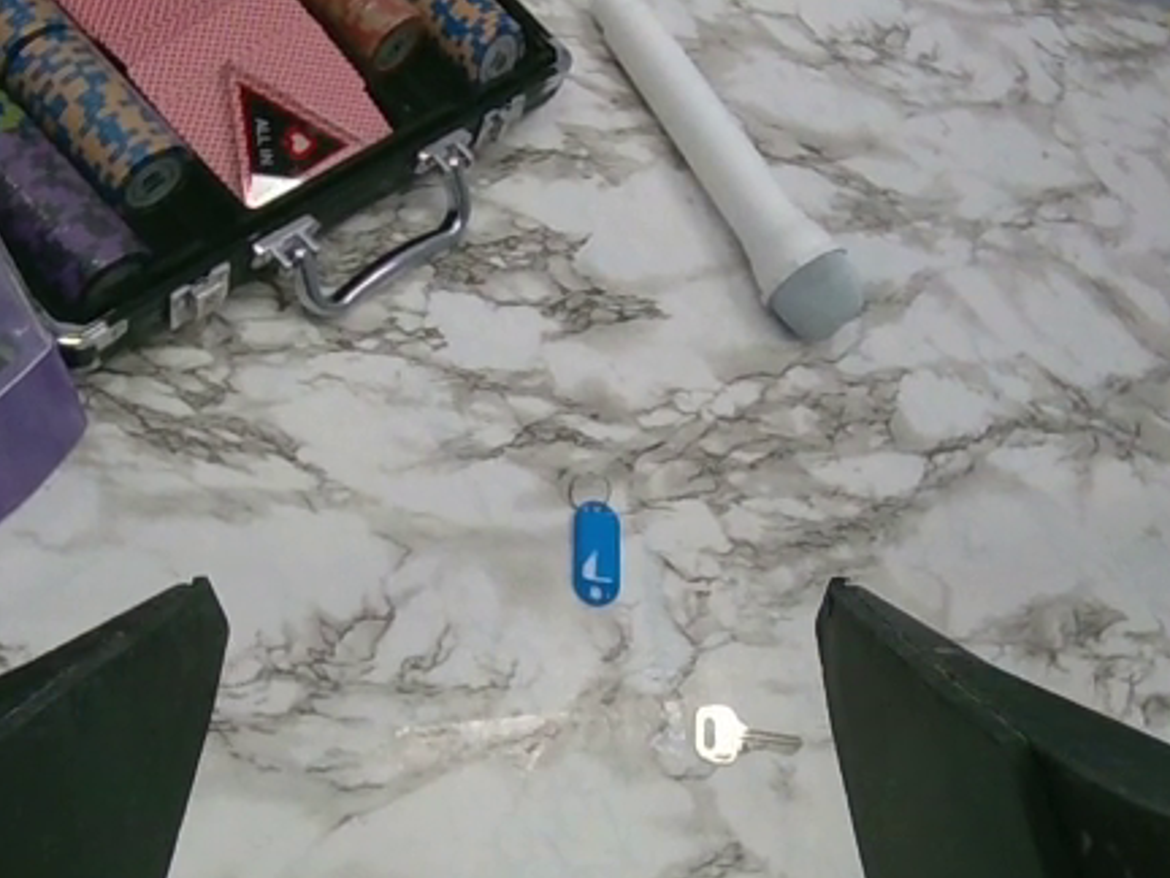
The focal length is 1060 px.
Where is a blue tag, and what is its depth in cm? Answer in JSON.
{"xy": [594, 521], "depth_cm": 48.3}
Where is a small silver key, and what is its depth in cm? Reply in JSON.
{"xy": [727, 738], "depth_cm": 46.9}
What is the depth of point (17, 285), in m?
0.33
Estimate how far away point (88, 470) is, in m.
0.41
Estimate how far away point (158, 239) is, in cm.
44.0
